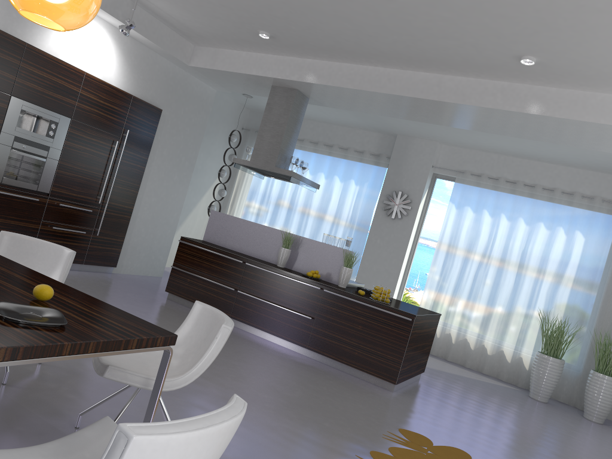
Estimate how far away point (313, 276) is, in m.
6.41
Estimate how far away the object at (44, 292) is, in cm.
218.3
